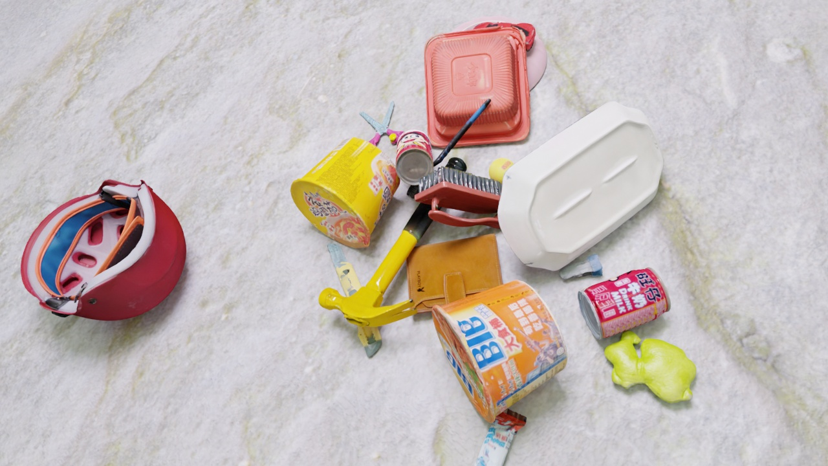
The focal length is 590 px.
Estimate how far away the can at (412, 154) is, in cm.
87.4
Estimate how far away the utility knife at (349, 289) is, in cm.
84.8
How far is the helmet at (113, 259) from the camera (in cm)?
87.8
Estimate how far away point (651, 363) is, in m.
0.70
